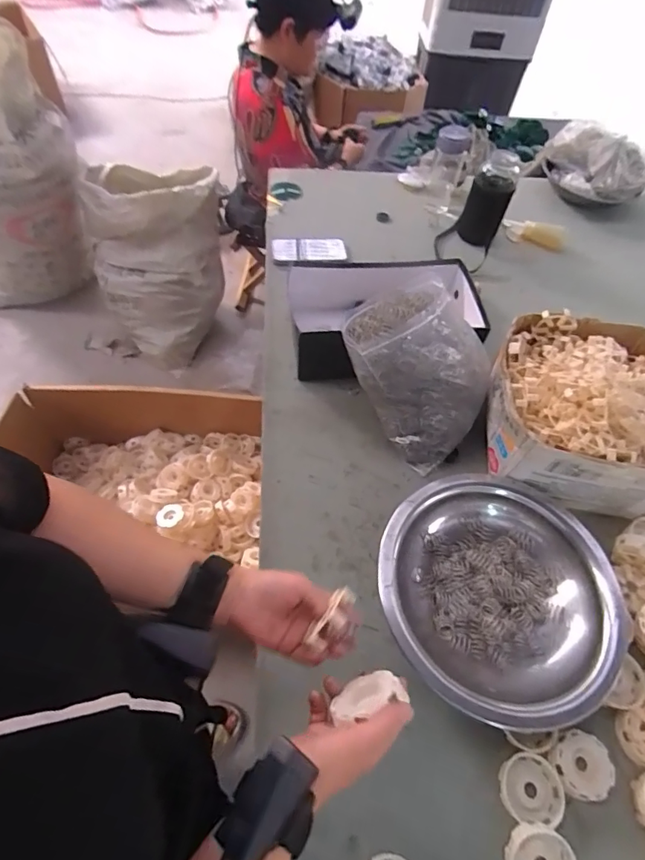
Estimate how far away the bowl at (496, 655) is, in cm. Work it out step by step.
Edges: (504, 478), (504, 729)
True size ≈ 33.6 cm
Apparent size = 729 − 478 = 251 px
Focal length ≈ 460 px
Distance = focal length × true size ÷ apparent size = 460 × 33.6 ÷ 251 = 61.6 cm
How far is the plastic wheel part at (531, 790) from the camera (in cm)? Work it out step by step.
Edges: (531, 753), (531, 823)
True size ≈ 7.8 cm
Apparent size = 823 − 753 = 70 px
Distance = focal length × true size ÷ apparent size = 460 × 7.8 ÷ 70 = 51.3 cm
